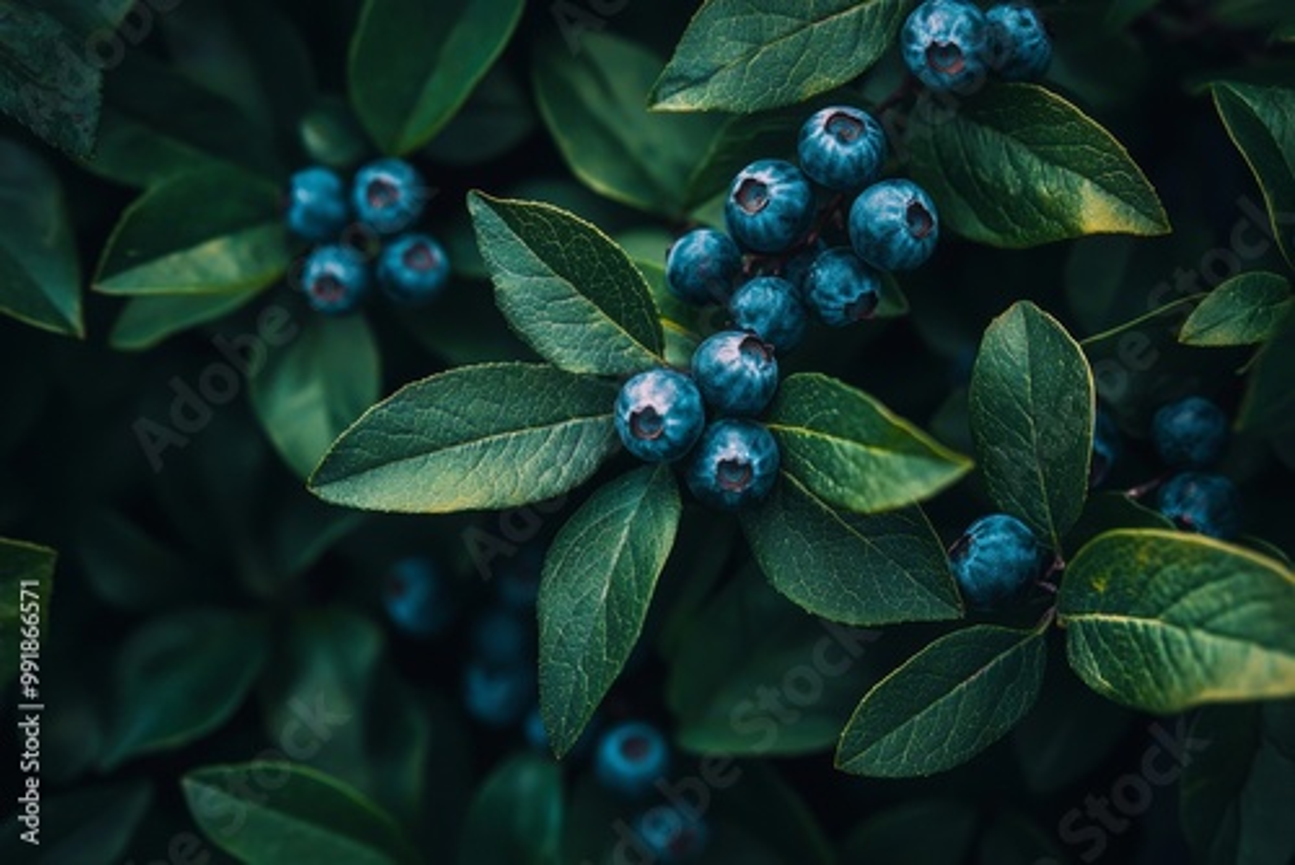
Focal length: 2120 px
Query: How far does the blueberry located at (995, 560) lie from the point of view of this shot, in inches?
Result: 11.5 inches
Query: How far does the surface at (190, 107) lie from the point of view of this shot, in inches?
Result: 13.9 inches
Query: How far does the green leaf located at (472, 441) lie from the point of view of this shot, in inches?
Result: 11.3 inches
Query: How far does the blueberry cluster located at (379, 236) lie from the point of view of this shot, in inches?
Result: 13.7 inches
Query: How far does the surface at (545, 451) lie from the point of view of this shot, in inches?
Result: 11.4 inches
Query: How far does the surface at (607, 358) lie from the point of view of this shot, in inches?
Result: 11.4 inches
